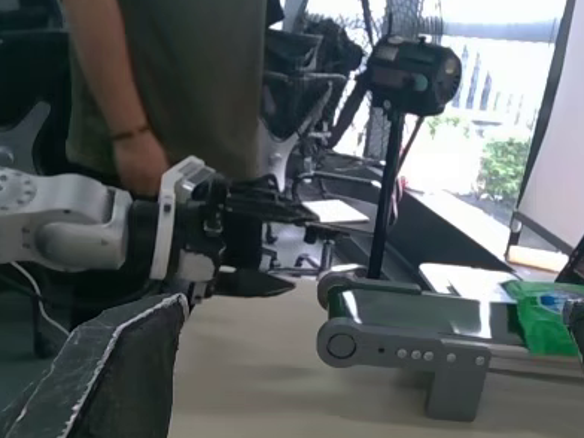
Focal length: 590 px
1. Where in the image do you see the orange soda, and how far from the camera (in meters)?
orange soda not visible
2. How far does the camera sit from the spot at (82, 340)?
0.08 meters
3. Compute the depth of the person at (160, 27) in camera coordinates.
0.95 meters
